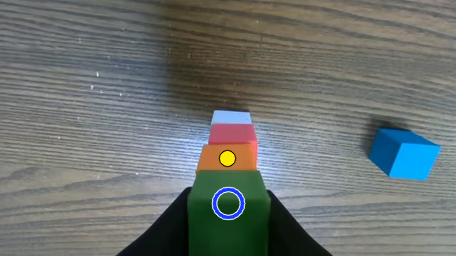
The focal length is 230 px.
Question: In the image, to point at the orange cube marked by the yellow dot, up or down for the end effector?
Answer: Up.

